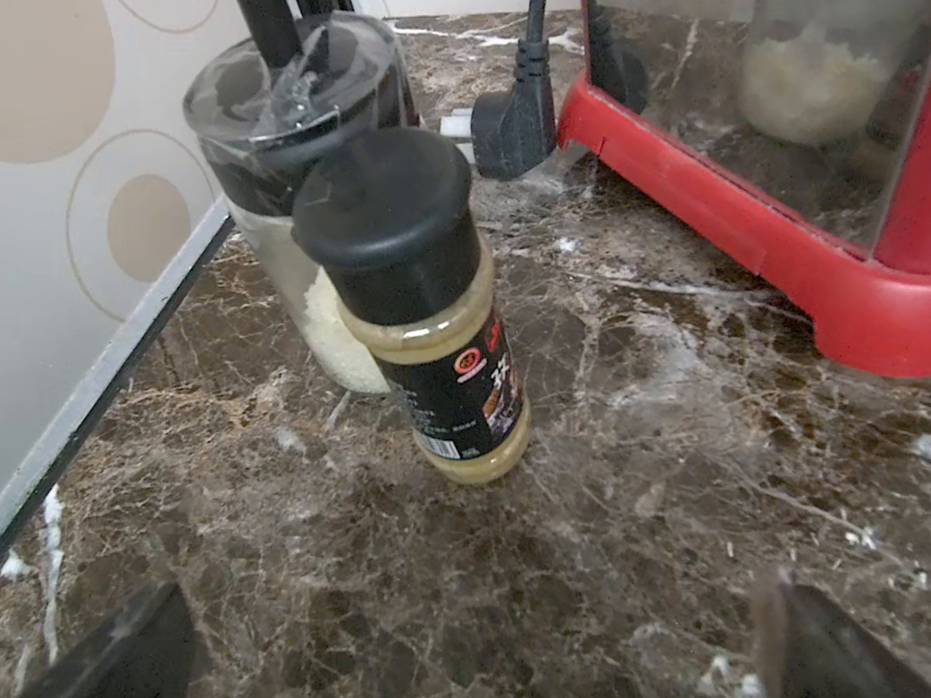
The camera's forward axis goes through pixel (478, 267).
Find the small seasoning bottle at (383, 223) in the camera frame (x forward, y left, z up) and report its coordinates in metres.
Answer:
(0.126, 0.019, 0.010)
